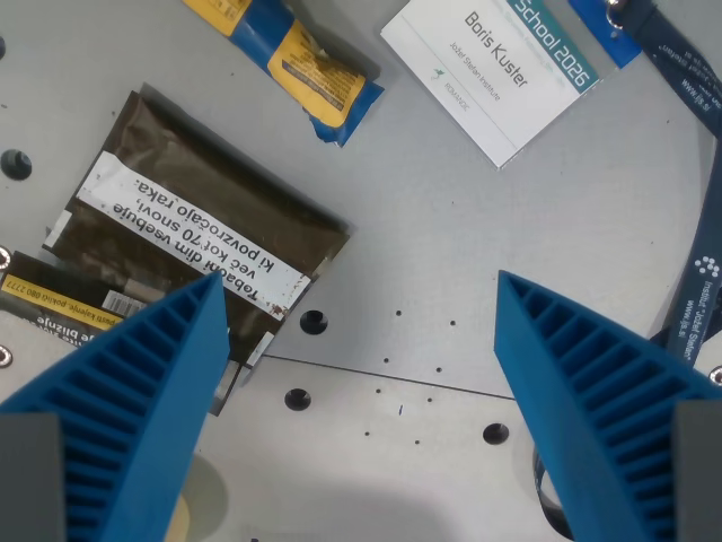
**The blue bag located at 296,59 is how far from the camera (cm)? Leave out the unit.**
34.3

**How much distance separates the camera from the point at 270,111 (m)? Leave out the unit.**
0.386

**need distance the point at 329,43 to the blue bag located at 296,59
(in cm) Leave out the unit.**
3.7

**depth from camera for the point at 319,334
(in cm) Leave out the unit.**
44.6

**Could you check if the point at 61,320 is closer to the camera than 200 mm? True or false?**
False.

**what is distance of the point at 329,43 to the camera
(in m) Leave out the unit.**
0.371

